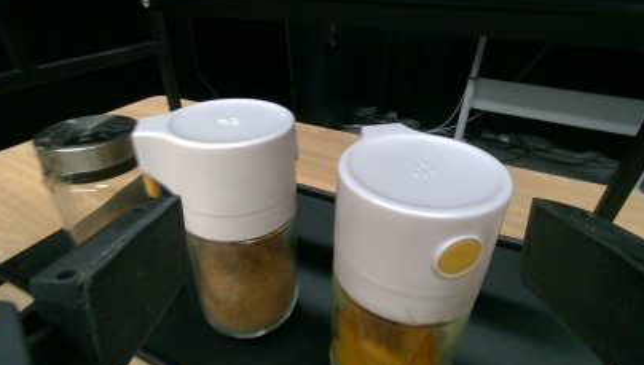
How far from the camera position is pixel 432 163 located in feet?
0.402

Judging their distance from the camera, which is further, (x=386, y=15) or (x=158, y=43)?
(x=158, y=43)

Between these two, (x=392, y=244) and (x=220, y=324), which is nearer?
(x=392, y=244)

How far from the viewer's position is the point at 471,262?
4.28 inches

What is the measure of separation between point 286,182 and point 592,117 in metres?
1.837

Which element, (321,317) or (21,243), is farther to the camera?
(21,243)

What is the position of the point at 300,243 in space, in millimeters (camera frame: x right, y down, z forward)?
(-17, 48, 275)

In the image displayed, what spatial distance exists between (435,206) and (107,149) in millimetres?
173

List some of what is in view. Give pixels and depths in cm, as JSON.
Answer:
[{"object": "brown-powder jar", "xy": [230, 190], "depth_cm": 14.1}, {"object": "yellow-powder jar", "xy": [418, 231], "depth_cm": 10.2}, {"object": "metal-lidded jar", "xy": [80, 152], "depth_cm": 18.1}]

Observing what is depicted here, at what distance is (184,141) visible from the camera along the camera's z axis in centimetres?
13.1

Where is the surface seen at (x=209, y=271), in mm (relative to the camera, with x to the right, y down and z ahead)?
(-55, 43, 168)

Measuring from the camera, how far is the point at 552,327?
205mm

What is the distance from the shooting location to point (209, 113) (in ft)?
0.510

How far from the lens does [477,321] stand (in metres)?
0.210

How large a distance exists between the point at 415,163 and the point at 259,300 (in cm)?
11.2

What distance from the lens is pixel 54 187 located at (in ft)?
0.628

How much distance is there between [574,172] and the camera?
1.899m

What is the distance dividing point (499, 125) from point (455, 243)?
2.434 metres
